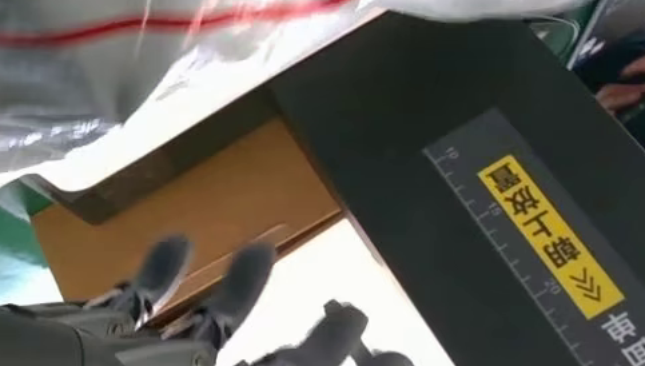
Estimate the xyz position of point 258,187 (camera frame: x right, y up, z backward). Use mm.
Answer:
(-46, -4, -405)

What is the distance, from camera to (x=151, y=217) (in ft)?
1.313

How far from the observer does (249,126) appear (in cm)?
40.5

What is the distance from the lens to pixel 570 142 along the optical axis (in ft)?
1.075

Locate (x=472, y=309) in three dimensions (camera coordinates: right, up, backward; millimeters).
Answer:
(77, -67, -307)

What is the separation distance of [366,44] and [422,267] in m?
0.145

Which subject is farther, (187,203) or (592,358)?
(187,203)

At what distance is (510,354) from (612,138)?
0.420ft

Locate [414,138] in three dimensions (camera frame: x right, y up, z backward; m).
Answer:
(0.052, 0.025, -0.345)

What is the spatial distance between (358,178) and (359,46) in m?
0.087

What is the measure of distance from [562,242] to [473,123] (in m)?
0.082

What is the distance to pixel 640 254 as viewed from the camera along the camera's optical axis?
0.301 m

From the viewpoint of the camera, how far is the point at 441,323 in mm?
307

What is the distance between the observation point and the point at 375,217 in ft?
1.093

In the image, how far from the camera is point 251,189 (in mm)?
404

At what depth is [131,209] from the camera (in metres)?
0.402

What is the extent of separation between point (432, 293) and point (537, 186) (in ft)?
0.265

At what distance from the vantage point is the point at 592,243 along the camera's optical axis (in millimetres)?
307

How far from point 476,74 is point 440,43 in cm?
3.0
